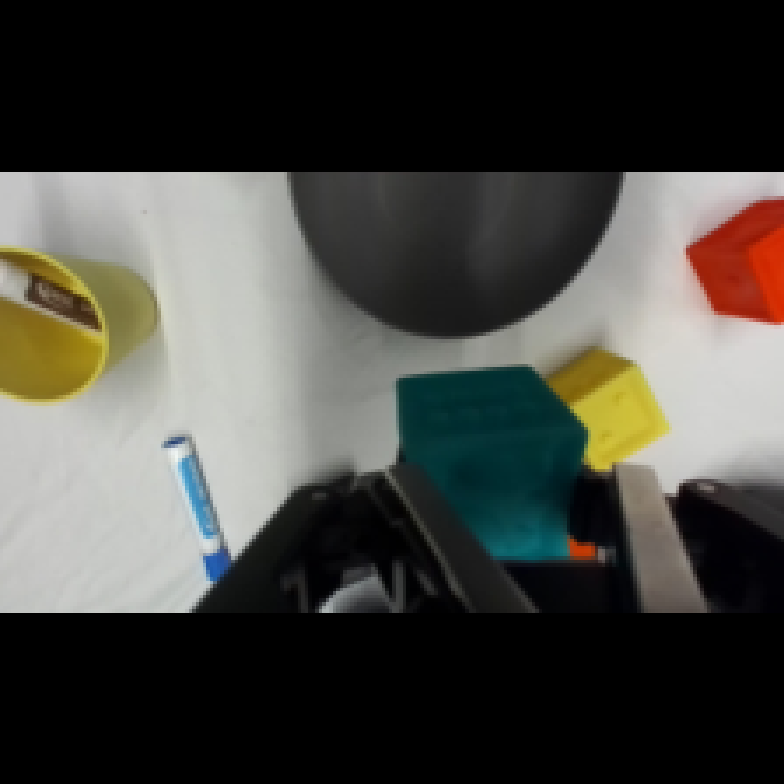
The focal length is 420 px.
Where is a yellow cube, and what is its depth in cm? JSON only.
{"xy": [610, 407], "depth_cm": 28.0}
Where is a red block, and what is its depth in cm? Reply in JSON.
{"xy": [743, 260], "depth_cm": 25.9}
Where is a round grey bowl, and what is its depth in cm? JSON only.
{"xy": [456, 246], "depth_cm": 28.5}
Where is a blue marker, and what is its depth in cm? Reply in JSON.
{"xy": [197, 505], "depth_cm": 32.5}
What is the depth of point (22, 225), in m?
0.27
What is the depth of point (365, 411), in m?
0.32
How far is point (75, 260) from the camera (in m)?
0.22
